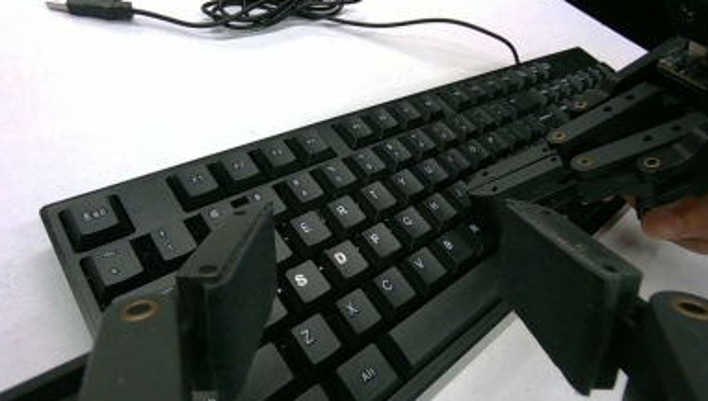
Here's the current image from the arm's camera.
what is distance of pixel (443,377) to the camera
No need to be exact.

About 159 mm.

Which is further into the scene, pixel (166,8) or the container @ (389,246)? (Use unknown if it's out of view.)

unknown

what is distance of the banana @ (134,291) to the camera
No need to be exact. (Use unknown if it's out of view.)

unknown

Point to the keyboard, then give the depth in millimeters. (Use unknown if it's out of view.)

(381,192), 185 mm

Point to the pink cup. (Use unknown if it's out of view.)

unknown

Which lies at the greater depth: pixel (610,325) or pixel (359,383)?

It's pixel (359,383).

